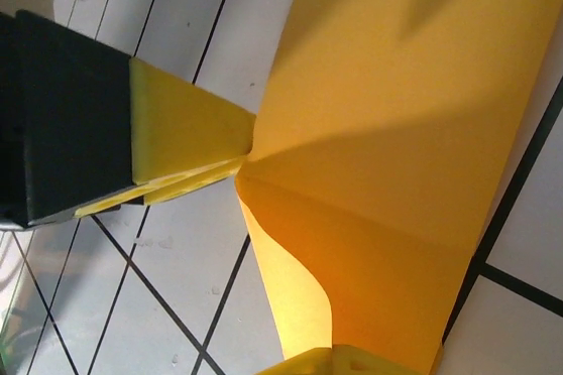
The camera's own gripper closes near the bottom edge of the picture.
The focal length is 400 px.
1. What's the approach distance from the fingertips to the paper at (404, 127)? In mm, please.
Approx. 63 millimeters.
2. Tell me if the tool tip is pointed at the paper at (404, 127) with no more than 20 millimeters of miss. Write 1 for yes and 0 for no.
0
